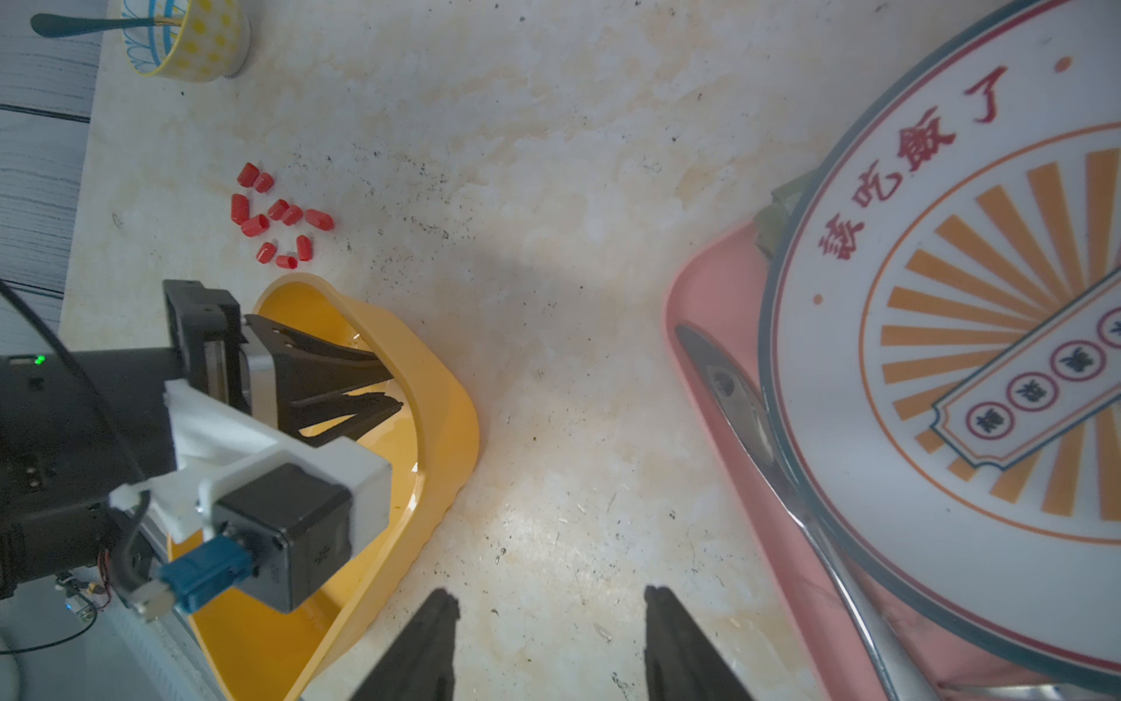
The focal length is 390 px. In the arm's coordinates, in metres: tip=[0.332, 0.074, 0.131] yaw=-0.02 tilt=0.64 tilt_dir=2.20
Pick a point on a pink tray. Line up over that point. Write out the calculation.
Pink tray: at (714, 298)
Where the gripper would land: (650, 483)
Error right in the picture ≈ 0.032 m
Error up in the picture ≈ 0.088 m
Picture right, in the arm's axes = (cos(yaw), sin(yaw)) = (cos(-0.02), sin(-0.02)) = (1.000, -0.020)
Picture up, in the arm's axes = (-sin(yaw), cos(yaw)) = (0.020, 1.000)
Move = error right × picture right + error up × picture up = 0.032 × (1.000, -0.020) + 0.088 × (0.020, 1.000) = (0.034, 0.087) m
Goal = tip + move = (0.332, 0.074) + (0.034, 0.087) = (0.366, 0.161) m
Length of the move = √(0.034² + 0.087²) = 0.093 m
Lined up before moving (within 0.02 m)? 0.093 ≥ 0.02, so no
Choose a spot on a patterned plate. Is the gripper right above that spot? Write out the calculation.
Patterned plate: at (940, 346)
Where the gripper would land: (650, 483)
Error right in the picture ≈ 0.111 m
Error up in the picture ≈ 0.062 m
Picture right, in the arm's axes = (cos(yaw), sin(yaw)) = (cos(-0.02), sin(-0.02)) = (1.000, -0.020)
Picture up, in the arm's axes = (-sin(yaw), cos(yaw)) = (0.020, 1.000)
Move = error right × picture right + error up × picture up = 0.111 × (1.000, -0.020) + 0.062 × (0.020, 1.000) = (0.112, 0.060) m
Goal = tip + move = (0.332, 0.074) + (0.112, 0.060) = (0.444, 0.134) m
Length of the move = √(0.112² + 0.060²) = 0.127 m
Lined up (within 0.02 m)? 0.127 ≥ 0.02, so no
